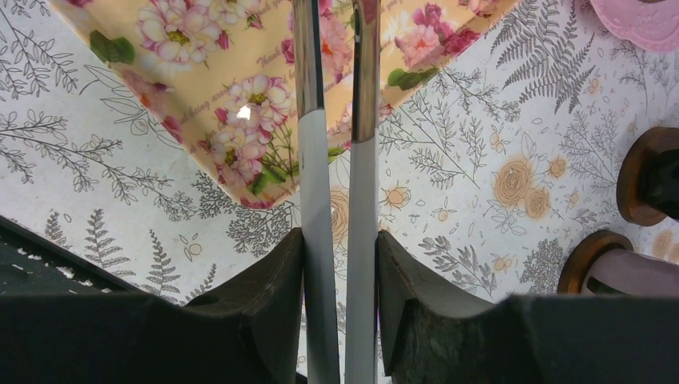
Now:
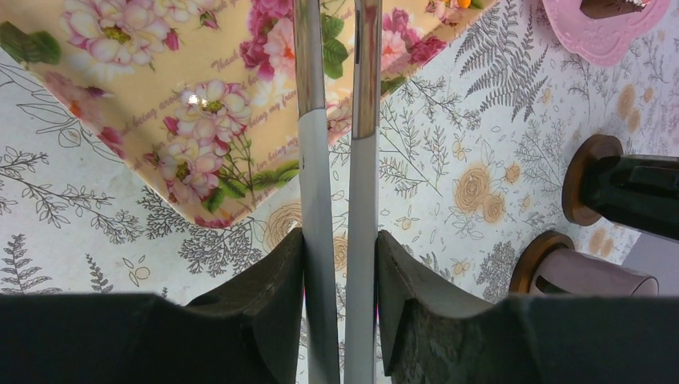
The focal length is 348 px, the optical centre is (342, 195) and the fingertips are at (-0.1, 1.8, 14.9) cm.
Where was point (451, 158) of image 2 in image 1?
[489, 149]
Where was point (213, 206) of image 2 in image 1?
[257, 190]
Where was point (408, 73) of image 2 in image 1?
[441, 64]
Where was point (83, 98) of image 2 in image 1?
[151, 92]
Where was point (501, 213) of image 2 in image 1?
[546, 208]
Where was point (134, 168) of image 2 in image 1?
[190, 152]
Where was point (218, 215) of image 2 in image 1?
[261, 197]
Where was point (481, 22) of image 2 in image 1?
[518, 12]
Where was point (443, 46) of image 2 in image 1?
[477, 37]
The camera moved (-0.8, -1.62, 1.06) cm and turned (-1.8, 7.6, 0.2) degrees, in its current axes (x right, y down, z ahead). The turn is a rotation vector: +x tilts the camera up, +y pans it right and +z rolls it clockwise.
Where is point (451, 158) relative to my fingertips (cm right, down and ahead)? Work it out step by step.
In image 1: (489, 149)
Lens distortion: small
Corrected for the turn = (489, 149) rotated by (1.8, -7.6, -0.2) degrees = (438, 140)
Shift in y = 140 − 158 = -18 px
Pixels from centre = 140 − 195 = -55 px
Depth = (focal length × move down − pixels from centre × move ahead) ÷ shift = (348 × (-1.62) − (-55) × 1.06) ÷ (-18) = (-563.76 − (-58.3)) ÷ (-18) = -505.46 ÷ (-18) = 28.1 cm
Right of the camera = (x − centre x) × depth ÷ focal length = (451 − 342) × 28.1 ÷ 348 = 8.8 cm
Down from the camera = (y − centre y) × depth ÷ focal length = (158 − 195) × 28.1 ÷ 348 = -3.0 cm
Offset = (right, down, depth) − fingertips = (8.8, -3.0, 28.1) − (-0.1, 1.8, 14.9) = (8.9, -4.8, 13.2) cm
Between the fingers? no
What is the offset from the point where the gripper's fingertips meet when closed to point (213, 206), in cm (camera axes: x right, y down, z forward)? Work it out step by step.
In image 1: (257, 190)
Lens distortion: small
Corrected for the turn = (257, 190) rotated by (1.8, -7.6, -0.2) degrees = (206, 179)
Shift in y = 179 − 206 = -27 px
Pixels from centre = 179 − 195 = -16 px
Depth = (focal length × move down − pixels from centre × move ahead) ÷ shift = (348 × (-1.62) − (-16) × 1.06) ÷ (-27) = (-563.76 − (-16.96)) ÷ (-27) = -546.8 ÷ (-27) = 20.3 cm
Right of the camera = (x − centre x) × depth ÷ focal length = (213 − 342) × 20.3 ÷ 348 = -7.5 cm
Down from the camera = (y − centre y) × depth ÷ focal length = (206 − 195) × 20.3 ÷ 348 = 0.6 cm
Offset = (right, down, depth) − fingertips = (-7.5, 0.6, 20.3) − (-0.1, 1.8, 14.9) = (-7.4, -1.2, 5.4) cm
Between the fingers? no
